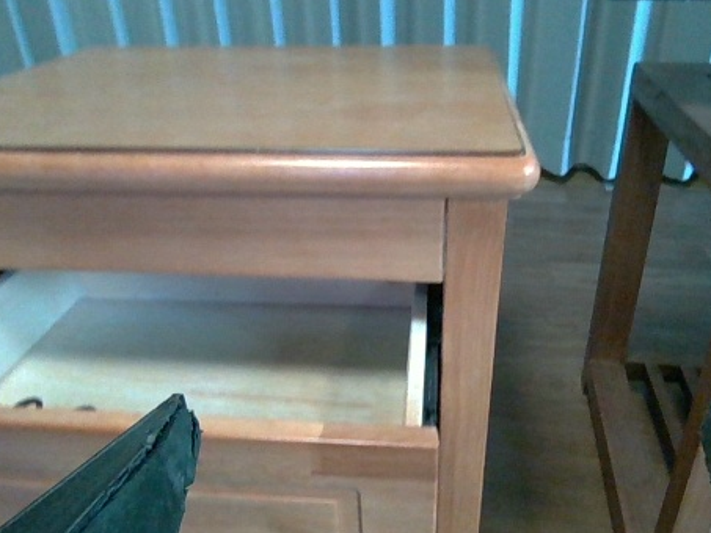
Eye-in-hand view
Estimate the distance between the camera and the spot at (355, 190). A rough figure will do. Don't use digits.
three hundred eighty-one millimetres
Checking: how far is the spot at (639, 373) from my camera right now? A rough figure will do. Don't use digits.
eight hundred thirty-eight millimetres
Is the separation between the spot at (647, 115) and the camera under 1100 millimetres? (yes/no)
yes
